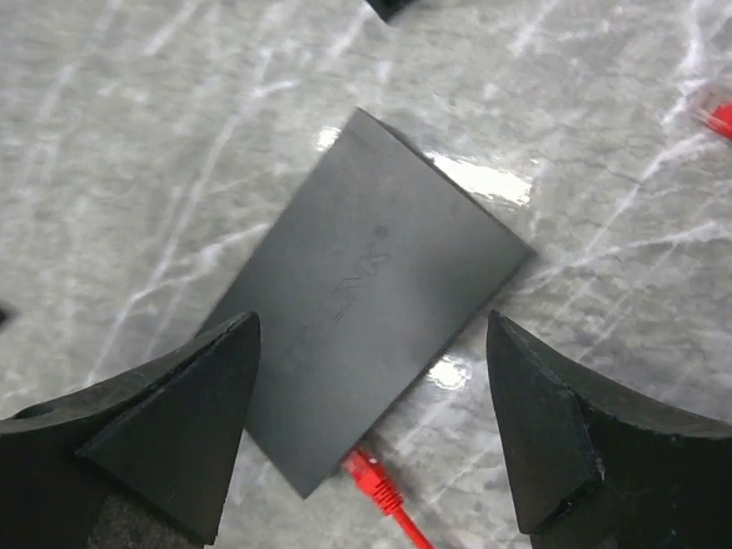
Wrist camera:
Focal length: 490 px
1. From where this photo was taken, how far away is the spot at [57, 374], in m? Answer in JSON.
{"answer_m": 0.343}
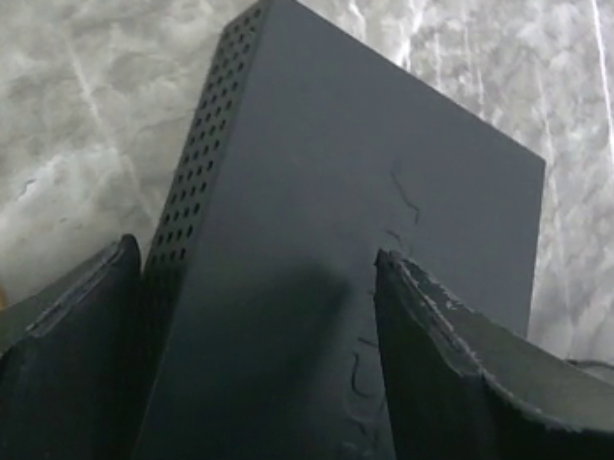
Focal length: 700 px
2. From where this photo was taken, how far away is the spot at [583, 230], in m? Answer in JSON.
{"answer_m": 0.252}
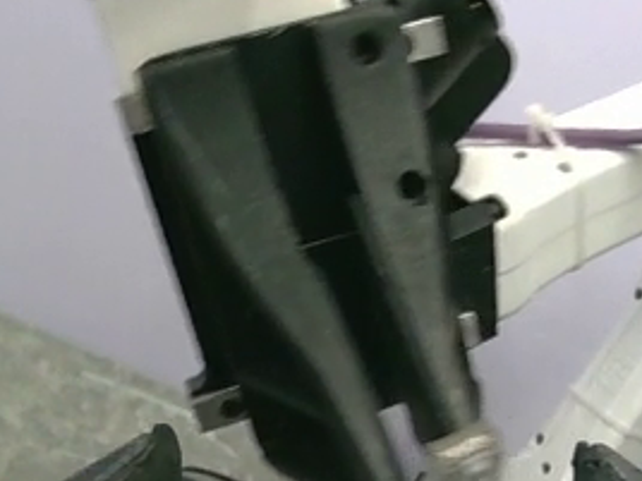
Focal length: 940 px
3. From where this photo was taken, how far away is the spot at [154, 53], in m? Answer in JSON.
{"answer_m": 0.224}
